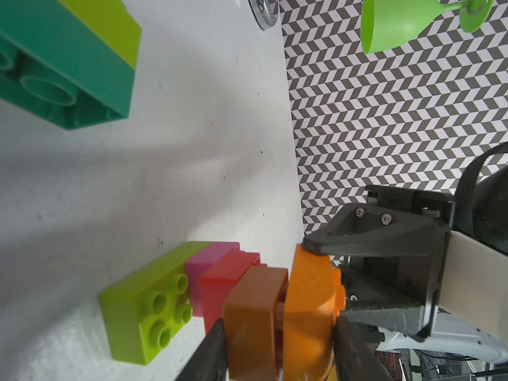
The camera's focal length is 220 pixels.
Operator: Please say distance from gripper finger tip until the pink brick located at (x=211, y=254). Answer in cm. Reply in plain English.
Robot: I estimate 5.4 centimetres.
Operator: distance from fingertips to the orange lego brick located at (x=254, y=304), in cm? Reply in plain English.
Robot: approx 2.5 centimetres
